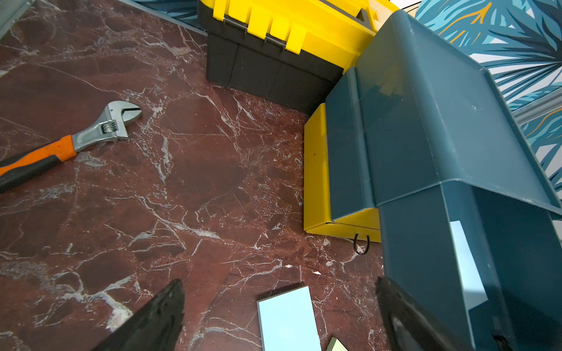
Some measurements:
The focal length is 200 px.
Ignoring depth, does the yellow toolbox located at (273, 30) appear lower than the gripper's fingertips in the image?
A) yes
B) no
B
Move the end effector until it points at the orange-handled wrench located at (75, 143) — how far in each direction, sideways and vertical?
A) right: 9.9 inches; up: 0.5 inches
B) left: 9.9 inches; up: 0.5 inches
B
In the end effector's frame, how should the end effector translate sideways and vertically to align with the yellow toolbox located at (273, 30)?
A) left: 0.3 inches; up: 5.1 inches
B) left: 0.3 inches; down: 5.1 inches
A
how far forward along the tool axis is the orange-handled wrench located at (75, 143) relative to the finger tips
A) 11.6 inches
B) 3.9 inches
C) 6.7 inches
C
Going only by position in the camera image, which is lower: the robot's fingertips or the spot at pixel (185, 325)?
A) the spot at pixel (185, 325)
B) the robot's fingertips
A
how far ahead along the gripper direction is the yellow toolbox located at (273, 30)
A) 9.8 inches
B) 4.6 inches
A
